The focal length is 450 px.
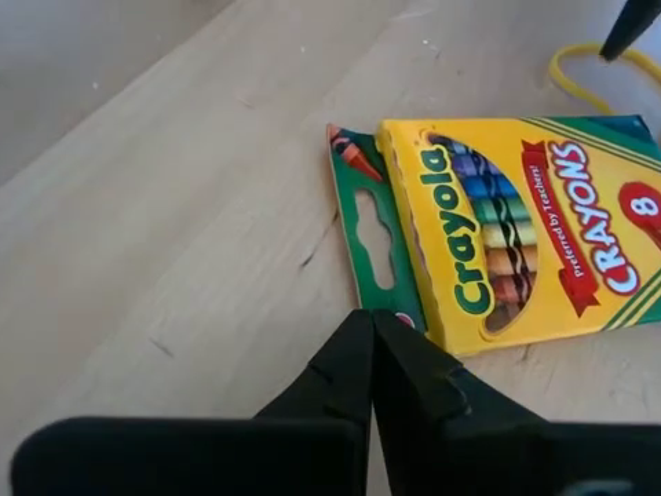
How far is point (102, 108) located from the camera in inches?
5.00

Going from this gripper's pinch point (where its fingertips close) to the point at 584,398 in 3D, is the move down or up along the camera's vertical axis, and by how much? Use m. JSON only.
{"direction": "down", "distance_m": 0.021}

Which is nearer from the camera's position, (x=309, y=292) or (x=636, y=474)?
(x=636, y=474)

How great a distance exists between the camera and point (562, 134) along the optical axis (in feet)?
0.477

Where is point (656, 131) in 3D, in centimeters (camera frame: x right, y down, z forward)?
(12.5, -4.5, 17.2)

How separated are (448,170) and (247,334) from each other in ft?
0.240

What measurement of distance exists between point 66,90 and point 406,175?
10.1cm

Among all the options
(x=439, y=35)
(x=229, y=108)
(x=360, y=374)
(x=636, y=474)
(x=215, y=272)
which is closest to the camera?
(x=636, y=474)

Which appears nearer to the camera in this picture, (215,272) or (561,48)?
(215,272)

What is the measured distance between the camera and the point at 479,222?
0.124 m

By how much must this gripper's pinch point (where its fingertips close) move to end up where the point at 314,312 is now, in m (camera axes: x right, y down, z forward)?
(-0.013, -0.004, 0.006)

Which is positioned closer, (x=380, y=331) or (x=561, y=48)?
(x=380, y=331)

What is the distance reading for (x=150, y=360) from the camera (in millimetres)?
103

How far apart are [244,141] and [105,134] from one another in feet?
0.126

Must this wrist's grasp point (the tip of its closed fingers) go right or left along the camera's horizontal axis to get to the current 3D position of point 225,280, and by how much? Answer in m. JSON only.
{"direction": "left", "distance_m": 0.036}

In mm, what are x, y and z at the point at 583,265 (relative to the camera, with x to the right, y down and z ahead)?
(71, 5, 125)

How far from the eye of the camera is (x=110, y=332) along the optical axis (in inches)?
4.07

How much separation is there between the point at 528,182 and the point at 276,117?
3.10 inches

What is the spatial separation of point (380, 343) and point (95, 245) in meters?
0.075

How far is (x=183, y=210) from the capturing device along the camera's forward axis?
120mm

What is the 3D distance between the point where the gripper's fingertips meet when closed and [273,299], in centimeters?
2.5

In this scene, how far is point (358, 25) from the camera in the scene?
162mm

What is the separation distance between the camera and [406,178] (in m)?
0.127

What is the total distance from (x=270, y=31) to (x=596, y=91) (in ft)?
0.417

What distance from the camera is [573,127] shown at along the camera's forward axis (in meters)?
0.148

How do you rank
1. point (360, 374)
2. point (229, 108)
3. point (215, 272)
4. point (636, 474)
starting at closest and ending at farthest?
point (636, 474) < point (360, 374) < point (215, 272) < point (229, 108)

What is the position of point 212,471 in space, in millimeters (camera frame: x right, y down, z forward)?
(-10, 18, 36)
